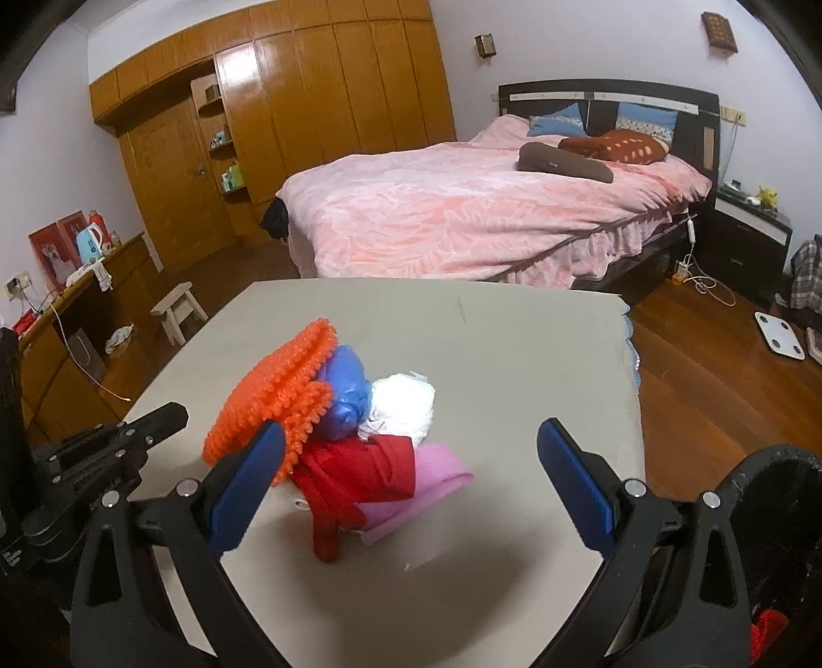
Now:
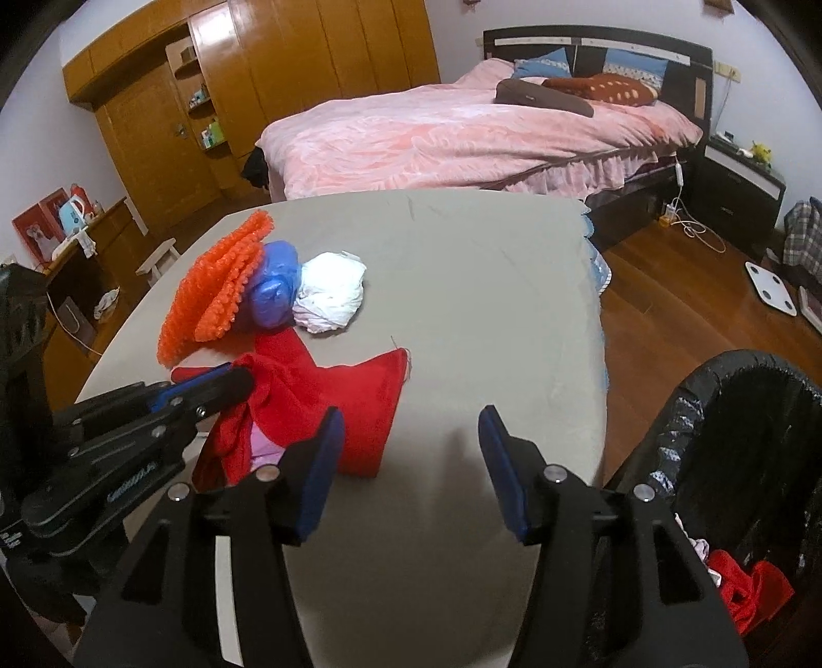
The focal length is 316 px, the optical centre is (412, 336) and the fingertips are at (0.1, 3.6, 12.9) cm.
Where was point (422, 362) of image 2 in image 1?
[484, 477]
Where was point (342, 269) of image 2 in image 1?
[413, 393]
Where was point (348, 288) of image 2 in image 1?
[420, 414]
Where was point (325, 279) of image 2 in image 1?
[397, 404]
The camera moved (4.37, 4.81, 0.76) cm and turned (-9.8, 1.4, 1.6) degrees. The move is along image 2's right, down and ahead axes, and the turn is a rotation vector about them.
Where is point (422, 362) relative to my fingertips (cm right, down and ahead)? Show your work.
Same point in image 1: (484, 477)
Lens distortion: too large to triangulate
Depth by eye: about 18.8 cm
Right of the camera = (x - centre x) * depth / focal length = (422 - 412) * 18.8 / 316 = 0.6 cm
Down from the camera = (y - centre y) * depth / focal length = (362 - 336) * 18.8 / 316 = 1.5 cm
From the fingertips = (right, down, depth) - fingertips = (0.6, 1.5, 18.8) - (0.1, 3.6, 12.9) = (0.5, -2.1, 5.9) cm
Between the fingers? no
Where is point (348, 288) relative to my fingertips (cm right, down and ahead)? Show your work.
Same point in image 1: (420, 414)
Lens distortion: small
With the camera's turn undone = (420, 414) rotated by (9.8, -1.4, -1.6) degrees = (414, 358)
Shift in y = 358 - 288 = 70 px
Pixels from centre = 358 - 336 = 22 px
Depth = (focal length * move down - pixels from centre * move ahead) / shift = (316 * 4.81 - 22 * 0.76) / 70 = (1519.96 - 16.72) / 70 = 1503.24 / 70 = 21.5 cm
Right of the camera: about -4.4 cm
Down from the camera: about -3.4 cm
From the fingertips = (right, down, depth) - fingertips = (-4.4, -3.4, 21.5) - (0.1, 3.6, 12.9) = (-4.5, -7.0, 8.6) cm
Between the fingers? no
